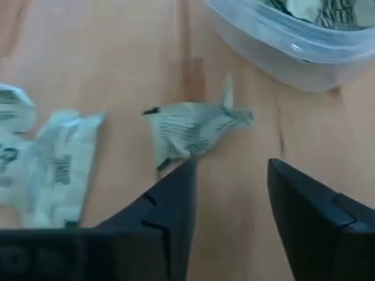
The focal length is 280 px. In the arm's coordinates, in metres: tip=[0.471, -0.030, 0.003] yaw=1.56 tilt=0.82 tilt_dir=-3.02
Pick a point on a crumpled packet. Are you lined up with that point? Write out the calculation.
Crumpled packet: at (193, 128)
Going straight down, the gripper lands at: (239, 180)
Offset right in the picture ≈ -0.019 m
Offset up in the picture ≈ 0.020 m
Picture right, in the arm's axes = (cos(yaw), sin(yaw)) = (cos(1.56), sin(1.56)) = (0.011, 1.000)
Picture up, in the arm's axes = (-sin(yaw), cos(yaw)) = (-1.000, 0.011)
Move = offset right × picture right + offset up × picture up = -0.019 × (0.011, 1.000) + 0.020 × (-1.000, 0.011) = (-0.020, -0.019) m
Goal = tip + move = (0.471, -0.030) + (-0.020, -0.019) = (0.451, -0.049) m
Distance to move = √((-0.020)² + (-0.019)²) = 0.028 m
Lined up (within 0.02 m)? 0.028 ≥ 0.02, so no
